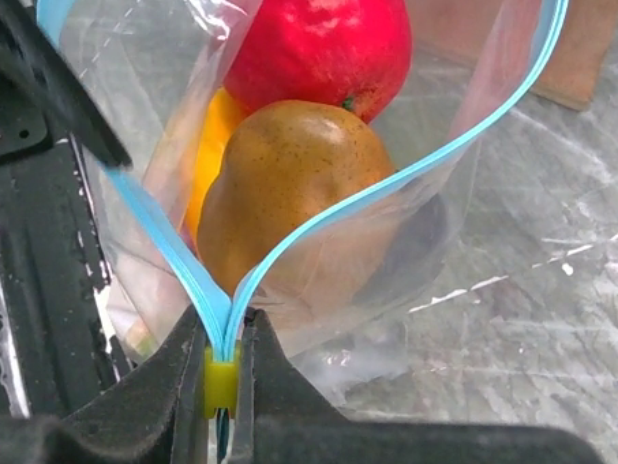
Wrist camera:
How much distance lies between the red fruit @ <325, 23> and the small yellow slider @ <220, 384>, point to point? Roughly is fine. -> about 14 cm
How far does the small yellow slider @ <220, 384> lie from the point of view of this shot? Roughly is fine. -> about 10 cm
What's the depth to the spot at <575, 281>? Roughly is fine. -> about 37 cm
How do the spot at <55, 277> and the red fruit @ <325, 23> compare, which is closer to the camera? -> the red fruit @ <325, 23>
